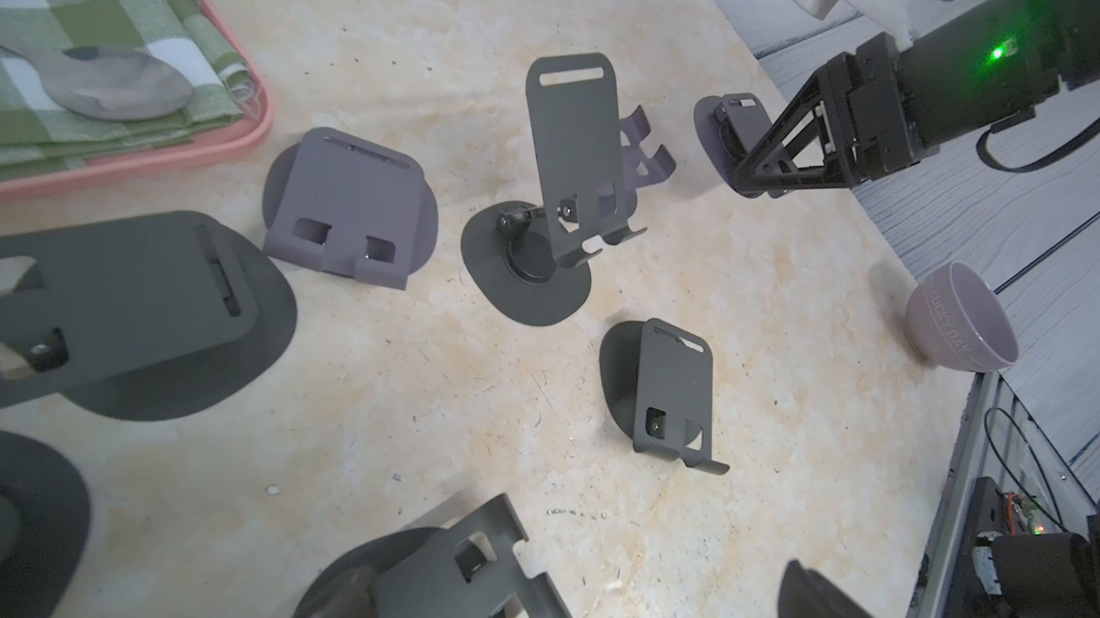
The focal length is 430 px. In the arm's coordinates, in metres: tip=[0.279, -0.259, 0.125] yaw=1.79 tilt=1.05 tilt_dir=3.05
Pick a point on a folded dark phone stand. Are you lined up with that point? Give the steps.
Folded dark phone stand: at (446, 603)
Going straight down, the gripper lands at: (458, 586)
Error right in the picture ≈ -0.004 m
Error up in the picture ≈ -0.005 m
Picture right, in the arm's axes = (cos(yaw), sin(yaw)) = (cos(1.79), sin(1.79)) = (-0.217, 0.976)
Picture up, in the arm's axes = (-sin(yaw), cos(yaw)) = (-0.976, -0.217)
Move = error right × picture right + error up × picture up = -0.004 × (-0.217, 0.976) + (-0.005) × (-0.976, -0.217) = (0.006, -0.003) m
Target = tip + move = (0.279, -0.259) + (0.006, -0.003) = (0.285, -0.262) m
Distance to move = √(0.006² + (-0.003)²) = 0.007 m
Lined up (within 0.02 m)? 0.007 < 0.02, so yes
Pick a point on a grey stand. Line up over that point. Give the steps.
Grey stand: at (574, 135)
Going straight down, the gripper lands at: (458, 586)
Error right in the picture ≈ 0.013 m
Error up in the picture ≈ 0.169 m
Picture right, in the arm's axes = (cos(yaw), sin(yaw)) = (cos(1.79), sin(1.79)) = (-0.217, 0.976)
Picture up, in the arm's axes = (-sin(yaw), cos(yaw)) = (-0.976, -0.217)
Move = error right × picture right + error up × picture up = 0.013 × (-0.217, 0.976) + 0.169 × (-0.976, -0.217) = (-0.168, -0.024) m
Target = tip + move = (0.279, -0.259) + (-0.168, -0.024) = (0.111, -0.283) m
Distance to move = √((-0.168)² + (-0.024)²) = 0.170 m
Lined up before moving (within 0.02 m)? 0.170 ≥ 0.02, so no
